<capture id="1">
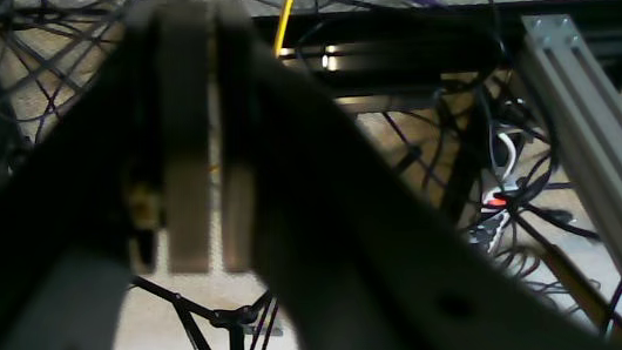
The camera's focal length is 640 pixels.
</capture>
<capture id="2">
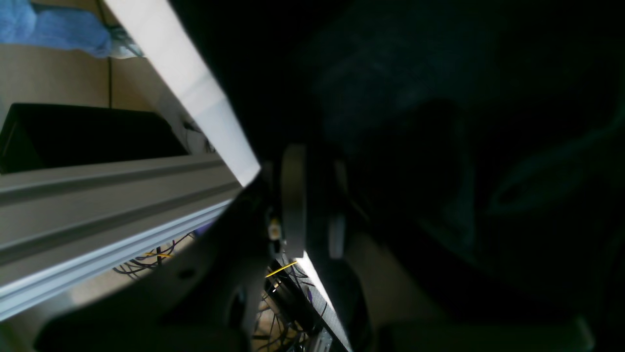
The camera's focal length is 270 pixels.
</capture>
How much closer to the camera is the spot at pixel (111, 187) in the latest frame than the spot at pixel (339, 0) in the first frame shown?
55.5 centimeters

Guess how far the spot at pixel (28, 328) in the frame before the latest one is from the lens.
Approximately 6.0 centimeters

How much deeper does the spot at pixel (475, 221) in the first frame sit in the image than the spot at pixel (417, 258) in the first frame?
Approximately 80.5 centimeters

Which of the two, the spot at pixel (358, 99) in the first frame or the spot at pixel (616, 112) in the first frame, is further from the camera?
The spot at pixel (358, 99) in the first frame

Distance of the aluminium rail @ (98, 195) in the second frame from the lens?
Approximately 17.3 centimeters

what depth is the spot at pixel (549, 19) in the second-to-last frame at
Approximately 74.1 centimeters

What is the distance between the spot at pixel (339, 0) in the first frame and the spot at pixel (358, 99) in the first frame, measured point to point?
Approximately 11.8 centimeters

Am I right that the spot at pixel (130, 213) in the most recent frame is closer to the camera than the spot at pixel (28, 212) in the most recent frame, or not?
No

